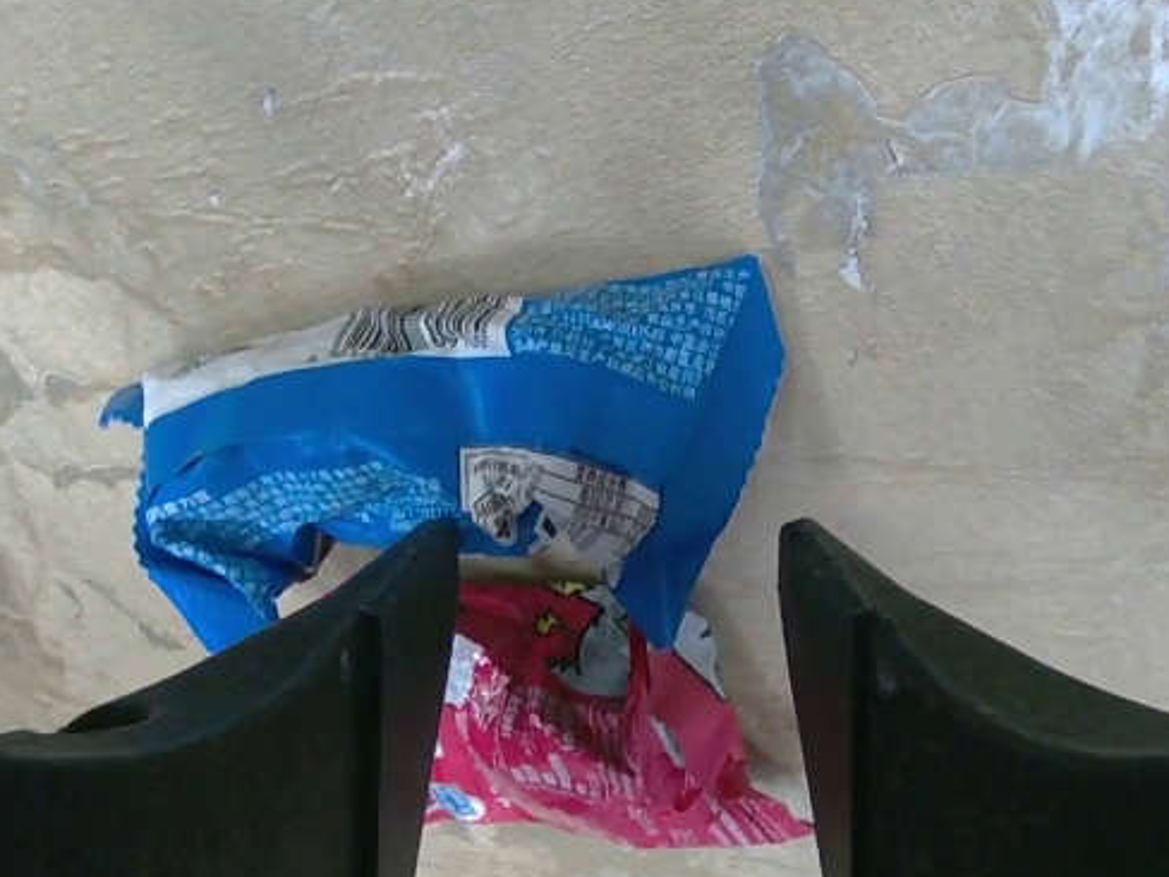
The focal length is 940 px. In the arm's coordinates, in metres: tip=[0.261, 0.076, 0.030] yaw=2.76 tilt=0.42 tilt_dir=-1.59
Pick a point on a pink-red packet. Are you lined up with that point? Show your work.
Pink-red packet: pixel (590, 732)
Where the gripper would land: (617, 538)
Error right in the picture ≈ -0.005 m
Error up in the picture ≈ -0.036 m
Picture right, in the arm's axes = (cos(yaw), sin(yaw)) = (cos(2.76), sin(2.76)) = (-0.928, 0.372)
Picture up, in the arm's axes = (-sin(yaw), cos(yaw)) = (-0.372, -0.928)
Move = error right * picture right + error up * picture up = -0.005 * (-0.928, 0.372) + (-0.036) * (-0.372, -0.928) = (0.018, 0.032) m
New position = tip + move = (0.261, 0.076) + (0.018, 0.032) = (0.279, 0.108) m
Length of the move = sqrt(0.018^2 + 0.032^2) = 0.037 m
Lined up (within 0.02 m)? 0.037 >= 0.02, so no
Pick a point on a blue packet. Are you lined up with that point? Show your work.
Blue packet: pixel (578, 425)
Where the gripper would land: (617, 538)
Error right in the picture ≈ -0.004 m
Error up in the picture ≈ 0.024 m
Picture right, in the arm's axes = (cos(yaw), sin(yaw)) = (cos(2.76), sin(2.76)) = (-0.928, 0.372)
Picture up, in the arm's axes = (-sin(yaw), cos(yaw)) = (-0.372, -0.928)
Move = error right * picture right + error up * picture up = -0.004 * (-0.928, 0.372) + 0.024 * (-0.372, -0.928) = (-0.005, -0.024) m
New position = tip + move = (0.261, 0.076) + (-0.005, -0.024) = (0.256, 0.052) m
Length of the move = sqrt((-0.005)^2 + (-0.024)^2) = 0.025 m
Lined up (within 0.02 m)? 0.025 >= 0.02, so no
